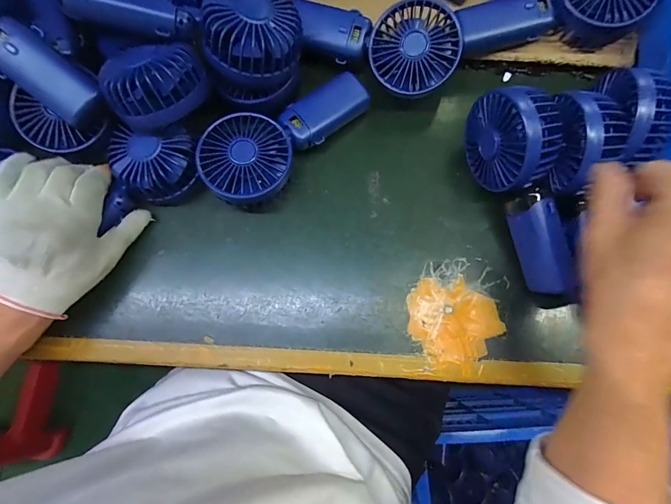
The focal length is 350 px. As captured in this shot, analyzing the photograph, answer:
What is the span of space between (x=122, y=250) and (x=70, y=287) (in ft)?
0.17

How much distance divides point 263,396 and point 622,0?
0.54 metres

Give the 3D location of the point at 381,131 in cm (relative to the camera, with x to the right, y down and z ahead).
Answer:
(5.0, -13.2, 38.6)

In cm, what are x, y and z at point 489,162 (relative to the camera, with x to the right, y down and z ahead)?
(14.0, -8.1, 32.0)

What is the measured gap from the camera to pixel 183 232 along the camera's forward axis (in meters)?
0.35

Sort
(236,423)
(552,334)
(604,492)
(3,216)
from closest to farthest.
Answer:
(604,492)
(3,216)
(552,334)
(236,423)

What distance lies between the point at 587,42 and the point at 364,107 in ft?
0.74

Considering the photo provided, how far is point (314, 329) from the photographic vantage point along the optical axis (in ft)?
1.10

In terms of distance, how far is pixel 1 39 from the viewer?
28.6 cm

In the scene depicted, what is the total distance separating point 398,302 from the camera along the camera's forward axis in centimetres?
33.9

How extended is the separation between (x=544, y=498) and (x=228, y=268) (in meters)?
0.33

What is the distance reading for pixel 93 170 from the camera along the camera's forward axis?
318mm

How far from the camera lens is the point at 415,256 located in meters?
0.35

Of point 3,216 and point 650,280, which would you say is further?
point 3,216

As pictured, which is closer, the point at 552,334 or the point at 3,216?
the point at 3,216

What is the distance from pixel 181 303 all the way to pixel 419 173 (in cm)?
27.1

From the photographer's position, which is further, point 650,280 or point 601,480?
point 601,480

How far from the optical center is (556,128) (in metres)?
0.29

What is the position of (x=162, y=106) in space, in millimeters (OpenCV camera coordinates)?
(-145, -122, 297)

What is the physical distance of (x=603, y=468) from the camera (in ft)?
0.77

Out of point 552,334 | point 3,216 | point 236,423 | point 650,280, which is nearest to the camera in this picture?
point 650,280

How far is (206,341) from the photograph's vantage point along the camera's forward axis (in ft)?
1.08

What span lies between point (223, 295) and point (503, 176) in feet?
0.92
